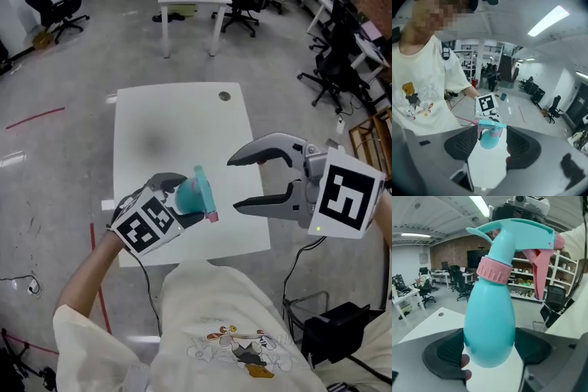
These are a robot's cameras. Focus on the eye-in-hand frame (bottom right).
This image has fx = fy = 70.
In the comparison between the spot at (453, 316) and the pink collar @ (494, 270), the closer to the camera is the pink collar @ (494, 270).
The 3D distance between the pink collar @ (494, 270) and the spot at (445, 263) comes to four hundred ten centimetres.
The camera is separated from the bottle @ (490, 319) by six centimetres.
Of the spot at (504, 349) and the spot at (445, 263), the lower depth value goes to the spot at (504, 349).
